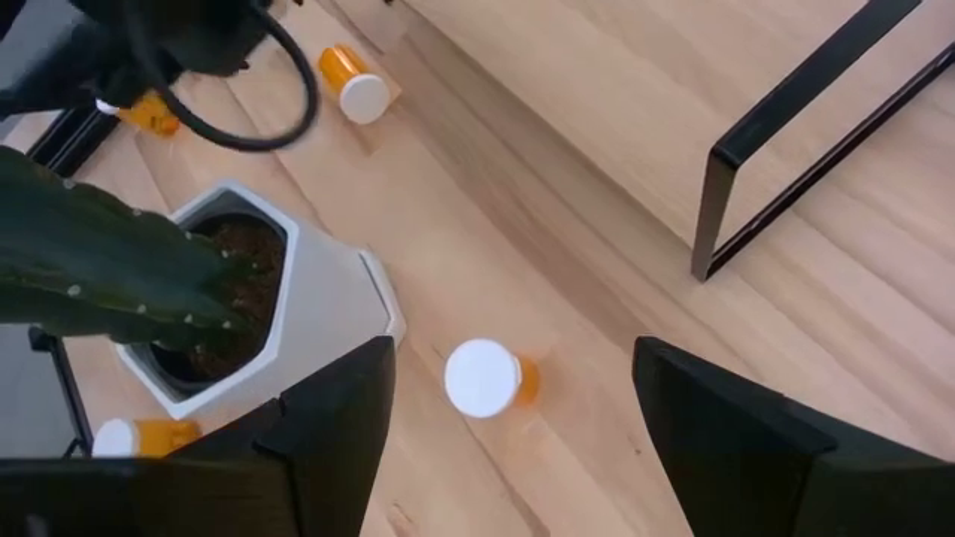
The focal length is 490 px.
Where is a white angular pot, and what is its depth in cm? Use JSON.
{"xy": [336, 308], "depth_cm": 30.9}
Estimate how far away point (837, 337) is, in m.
0.28
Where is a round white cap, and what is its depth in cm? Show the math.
Position in the image: (363, 99)
Opposite edges: (342, 109), (386, 87)
Size in the image = √((386 - 342)² + (109 - 87)²) = 49 px
Physical size ≈ 4.4 cm
Depth = focal length · physical size / size in the image = 490 · 4.4 / 49 = 44.0 cm
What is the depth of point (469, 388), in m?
0.28
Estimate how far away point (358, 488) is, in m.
0.08
